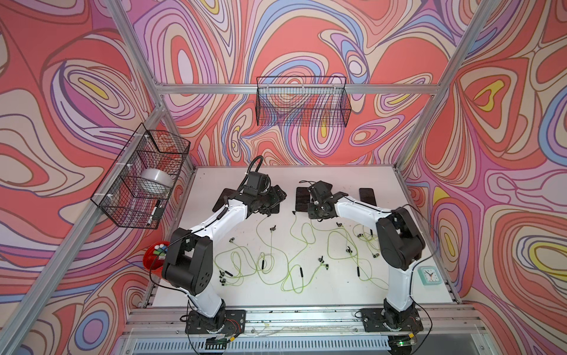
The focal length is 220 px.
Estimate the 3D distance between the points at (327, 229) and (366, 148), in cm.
51.7
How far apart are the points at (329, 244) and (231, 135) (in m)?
0.716
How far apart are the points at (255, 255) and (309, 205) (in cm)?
30.4
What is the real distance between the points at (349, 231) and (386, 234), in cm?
46.7
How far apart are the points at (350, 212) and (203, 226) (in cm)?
41.3
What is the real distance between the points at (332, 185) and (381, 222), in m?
0.610
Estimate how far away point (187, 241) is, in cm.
50.5
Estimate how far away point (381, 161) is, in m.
1.266
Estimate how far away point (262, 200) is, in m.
0.755
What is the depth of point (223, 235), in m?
0.547
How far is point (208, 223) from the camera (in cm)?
52.2
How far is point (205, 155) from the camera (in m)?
1.208
